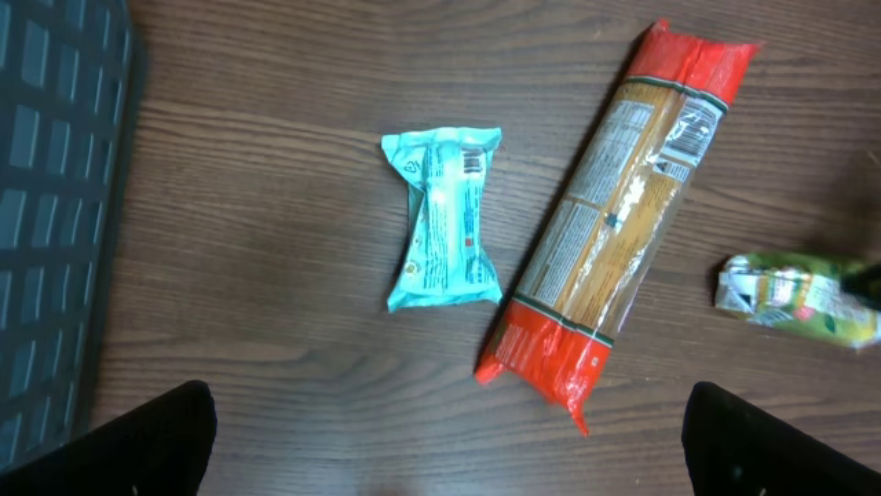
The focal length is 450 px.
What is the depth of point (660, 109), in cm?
30.7
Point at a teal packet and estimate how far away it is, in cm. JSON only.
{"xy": [438, 157], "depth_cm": 30.3}
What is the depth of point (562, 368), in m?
0.295
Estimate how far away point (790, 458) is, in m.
0.066
